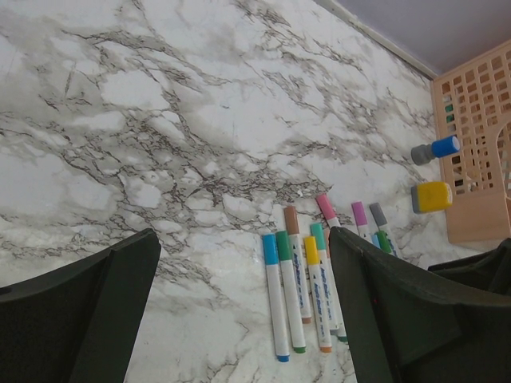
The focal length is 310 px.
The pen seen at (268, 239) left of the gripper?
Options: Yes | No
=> No
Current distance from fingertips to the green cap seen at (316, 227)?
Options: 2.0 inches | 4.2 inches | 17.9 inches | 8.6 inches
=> 8.6 inches
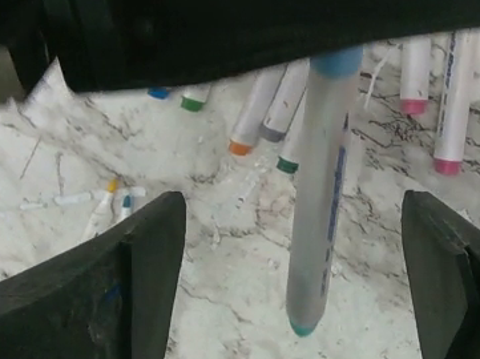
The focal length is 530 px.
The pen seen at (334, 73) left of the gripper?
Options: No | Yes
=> No
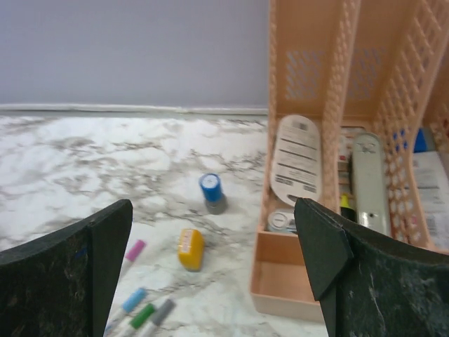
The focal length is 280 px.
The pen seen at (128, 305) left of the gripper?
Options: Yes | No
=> Yes
